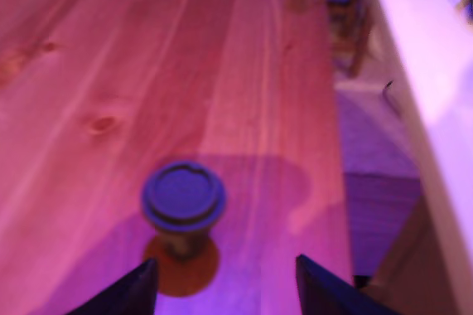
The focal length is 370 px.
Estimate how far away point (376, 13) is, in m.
0.36
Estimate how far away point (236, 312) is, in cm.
16.7
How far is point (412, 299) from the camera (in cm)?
46.4
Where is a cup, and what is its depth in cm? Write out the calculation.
Location: (183, 195)
Edges: (144, 185), (213, 225)
Span in the image = sqrt((213 - 144)^2 + (225 - 185)^2) = 80 px
Real span: about 3.4 cm
Distance = focal length * real span / span in the image = 370 * 3.4 / 80 = 15.7 cm
